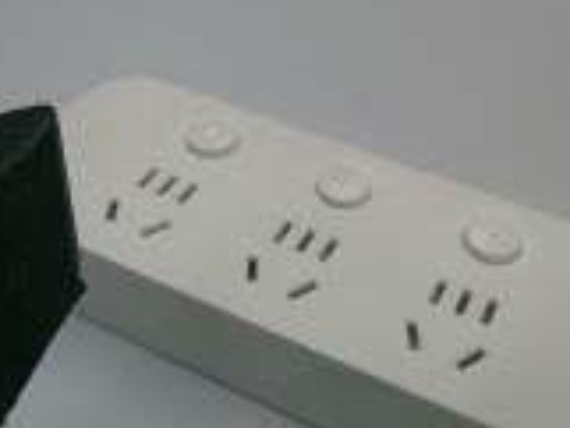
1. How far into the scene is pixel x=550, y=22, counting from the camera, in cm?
32.9
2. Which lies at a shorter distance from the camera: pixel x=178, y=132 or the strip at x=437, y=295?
strip at x=437, y=295
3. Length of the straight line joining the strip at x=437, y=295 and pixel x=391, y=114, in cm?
11.5
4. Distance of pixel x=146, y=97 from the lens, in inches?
9.5
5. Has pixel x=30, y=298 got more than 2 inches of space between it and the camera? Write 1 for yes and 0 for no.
1
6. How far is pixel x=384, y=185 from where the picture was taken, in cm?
21.1
